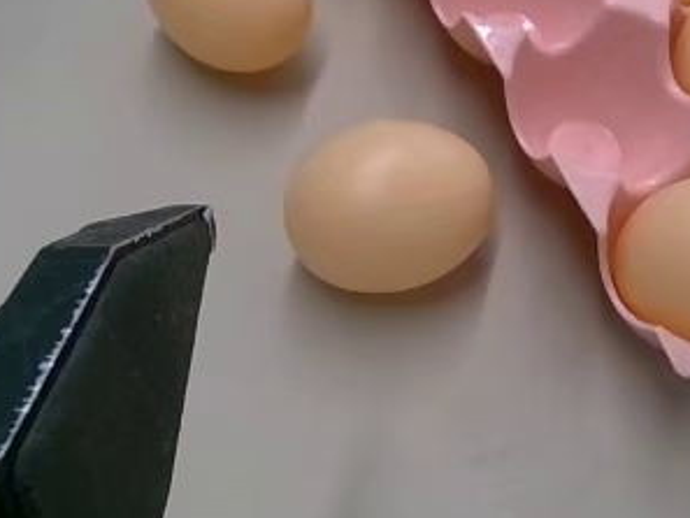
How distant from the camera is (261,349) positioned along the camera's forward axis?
0.687ft

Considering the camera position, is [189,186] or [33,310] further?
[189,186]

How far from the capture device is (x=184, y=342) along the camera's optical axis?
3.77 inches

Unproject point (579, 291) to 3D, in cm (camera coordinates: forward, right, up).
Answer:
(22.1, 5.7, -0.8)

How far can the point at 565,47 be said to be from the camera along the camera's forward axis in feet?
0.749

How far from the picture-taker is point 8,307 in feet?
0.233

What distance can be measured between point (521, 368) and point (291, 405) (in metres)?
0.052

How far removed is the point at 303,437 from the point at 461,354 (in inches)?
1.58

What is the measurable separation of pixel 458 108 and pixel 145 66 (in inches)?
3.39

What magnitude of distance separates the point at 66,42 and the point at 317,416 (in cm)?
12.9

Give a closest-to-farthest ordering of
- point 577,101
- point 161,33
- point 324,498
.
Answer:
point 324,498 → point 577,101 → point 161,33

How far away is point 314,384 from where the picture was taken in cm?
20.5

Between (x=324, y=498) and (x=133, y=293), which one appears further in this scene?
(x=324, y=498)

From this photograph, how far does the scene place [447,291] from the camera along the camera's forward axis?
0.219 m

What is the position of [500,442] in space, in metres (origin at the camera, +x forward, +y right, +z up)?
(0.200, 0.034, -0.039)

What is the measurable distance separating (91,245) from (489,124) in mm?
183

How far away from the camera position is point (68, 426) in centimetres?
6.6

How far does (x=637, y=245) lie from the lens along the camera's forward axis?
0.635ft

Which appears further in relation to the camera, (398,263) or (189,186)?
(189,186)

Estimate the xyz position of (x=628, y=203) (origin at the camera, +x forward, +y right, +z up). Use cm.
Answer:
(20.6, 6.5, 1.3)

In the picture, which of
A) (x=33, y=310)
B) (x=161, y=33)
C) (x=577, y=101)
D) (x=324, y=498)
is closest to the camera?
(x=33, y=310)

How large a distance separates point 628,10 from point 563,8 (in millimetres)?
23

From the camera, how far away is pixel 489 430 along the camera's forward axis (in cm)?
20.1
